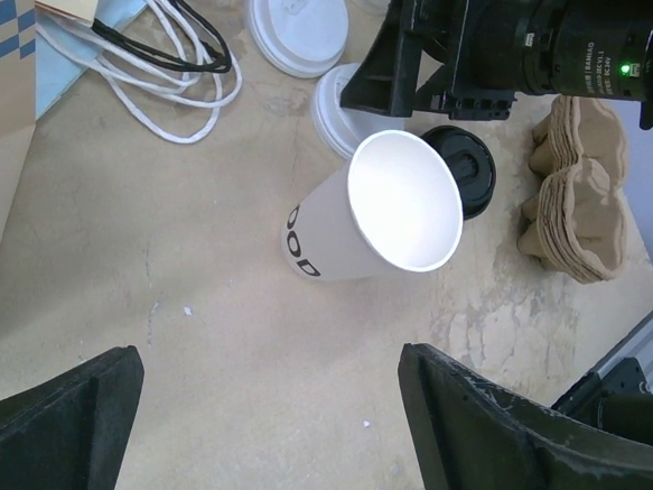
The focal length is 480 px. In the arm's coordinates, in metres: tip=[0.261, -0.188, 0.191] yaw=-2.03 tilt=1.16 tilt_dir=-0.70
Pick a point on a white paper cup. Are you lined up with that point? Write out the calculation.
White paper cup: pixel (374, 224)
Where the gripper would land if lowered straight down: (146, 380)
Offset right in the image ≈ 0.098 m
Offset up in the image ≈ 0.085 m
Image right, in the arm's axes = (cos(yaw), sin(yaw)) = (cos(-2.03), sin(-2.03)) = (-0.443, -0.896)
Image up, in the arm's axes = (-sin(yaw), cos(yaw)) = (0.896, -0.443)
Move = offset right × image right + offset up × image up = 0.098 × (-0.443, -0.896) + 0.085 × (0.896, -0.443) = (0.033, -0.125) m
Target = tip + move = (0.261, -0.188) + (0.033, -0.125) = (0.294, -0.313) m
Length of the move = √(0.033² + (-0.125)²) = 0.129 m
Lined up (within 0.02 m)? 0.129 ≥ 0.02, so no
